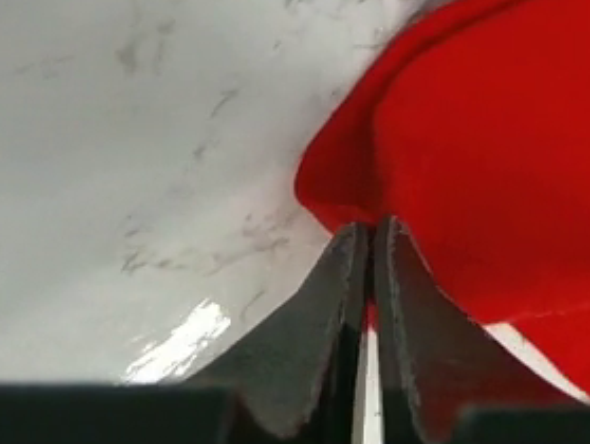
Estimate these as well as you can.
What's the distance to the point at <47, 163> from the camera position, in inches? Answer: The point at <47, 163> sits about 5.7 in away.
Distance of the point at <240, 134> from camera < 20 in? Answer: yes
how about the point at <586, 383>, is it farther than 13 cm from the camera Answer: yes
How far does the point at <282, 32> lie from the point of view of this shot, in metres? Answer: 0.158 m.
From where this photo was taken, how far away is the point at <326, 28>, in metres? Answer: I'd say 0.163 m.
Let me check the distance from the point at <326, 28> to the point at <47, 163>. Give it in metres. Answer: I'd say 0.059 m.
